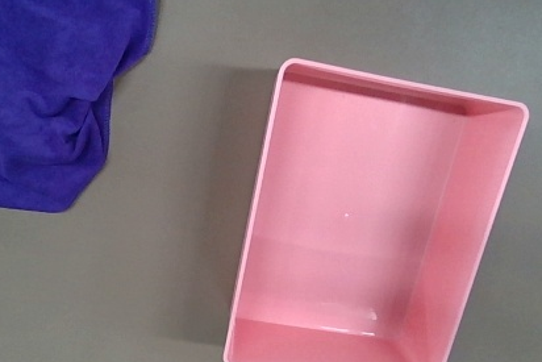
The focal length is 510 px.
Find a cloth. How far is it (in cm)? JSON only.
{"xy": [45, 37], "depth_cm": 52.6}
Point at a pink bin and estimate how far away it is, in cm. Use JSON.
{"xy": [384, 171], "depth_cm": 58.4}
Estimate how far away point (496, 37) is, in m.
0.547
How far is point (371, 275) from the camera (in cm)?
62.2
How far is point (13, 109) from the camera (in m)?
0.535
